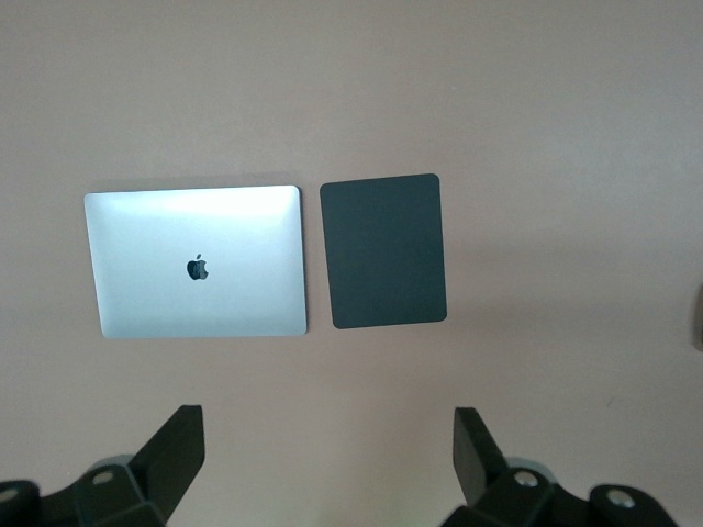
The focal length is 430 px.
The spot at pixel [219, 165] vs the spot at pixel [187, 438]: how much deeper into the scene is the first?
Answer:
The spot at pixel [219, 165] is farther by 45 cm.
Can you tell how far the spot at pixel [114, 495] is from the camera?
Answer:
Roughly 10 cm from the viewpoint.
Estimate the distance between the camera and the spot at pixel [386, 170].
Answer:
Looks like 58 cm.
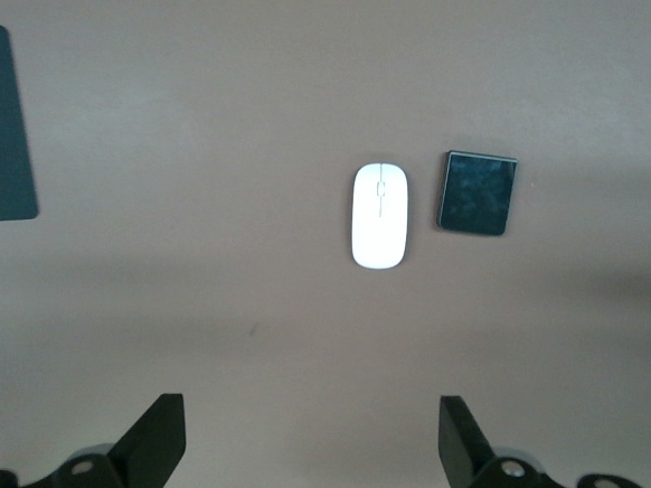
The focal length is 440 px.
Can you tell how far the spot at pixel [28, 47] is from the camera?
Answer:
Roughly 48 cm from the viewpoint.
Estimate the distance between the camera and the spot at pixel [569, 62].
Answer:
Looks like 44 cm.
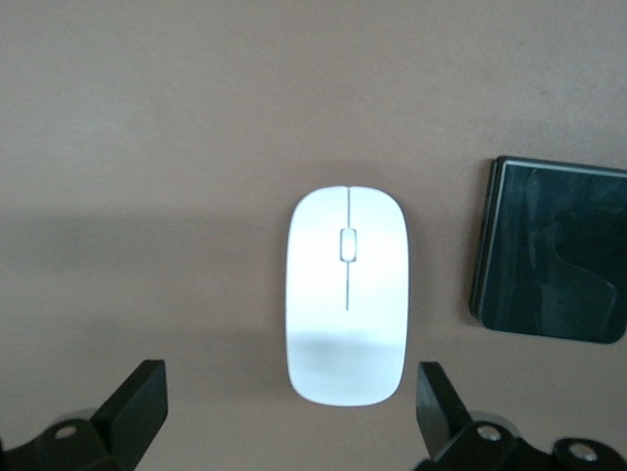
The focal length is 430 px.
Can you tell how far the spot at pixel [402, 264] is from the camera?
Answer:
Roughly 20 cm from the viewpoint.
Estimate the distance between the camera and the spot at pixel [288, 37].
Answer:
Looks like 21 cm.
